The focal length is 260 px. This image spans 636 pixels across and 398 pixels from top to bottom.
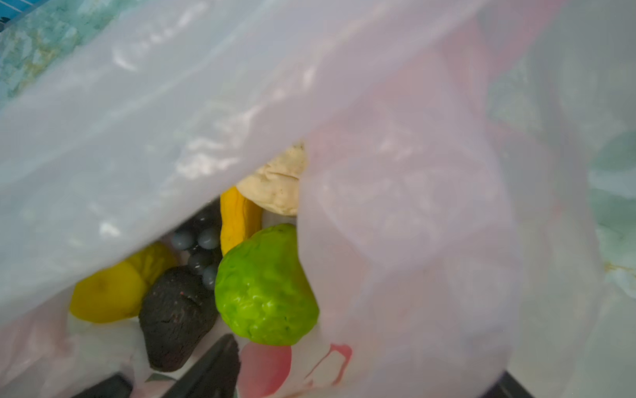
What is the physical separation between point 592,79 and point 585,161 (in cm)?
4.5

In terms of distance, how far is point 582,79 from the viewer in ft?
0.45

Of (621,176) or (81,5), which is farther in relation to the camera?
(81,5)

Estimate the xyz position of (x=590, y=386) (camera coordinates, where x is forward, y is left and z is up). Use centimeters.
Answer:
(12.9, -15.0, -9.8)

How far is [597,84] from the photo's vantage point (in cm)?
13.3

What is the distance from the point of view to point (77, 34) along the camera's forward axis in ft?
1.24

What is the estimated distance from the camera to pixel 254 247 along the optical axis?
16.8cm

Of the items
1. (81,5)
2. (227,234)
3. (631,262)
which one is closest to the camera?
(631,262)

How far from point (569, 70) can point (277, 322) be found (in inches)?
8.75

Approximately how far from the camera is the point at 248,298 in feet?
0.52

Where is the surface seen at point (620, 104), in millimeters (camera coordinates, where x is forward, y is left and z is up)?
(128, -169, 50)

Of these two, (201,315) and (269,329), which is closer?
(269,329)

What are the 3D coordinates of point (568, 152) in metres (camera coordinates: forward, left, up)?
(0.138, -0.147, 0.025)

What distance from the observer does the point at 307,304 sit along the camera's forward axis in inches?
6.35

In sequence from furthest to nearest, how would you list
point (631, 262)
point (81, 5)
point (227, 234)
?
point (81, 5), point (227, 234), point (631, 262)

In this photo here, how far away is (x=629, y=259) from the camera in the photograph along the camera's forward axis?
0.12 metres

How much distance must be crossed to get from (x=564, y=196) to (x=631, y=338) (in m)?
0.08

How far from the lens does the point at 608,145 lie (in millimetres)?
130

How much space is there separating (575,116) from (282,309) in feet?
0.66

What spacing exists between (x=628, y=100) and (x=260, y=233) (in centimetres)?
22.7

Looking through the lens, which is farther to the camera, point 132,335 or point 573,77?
point 132,335

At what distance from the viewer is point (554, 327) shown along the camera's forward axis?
13.8cm
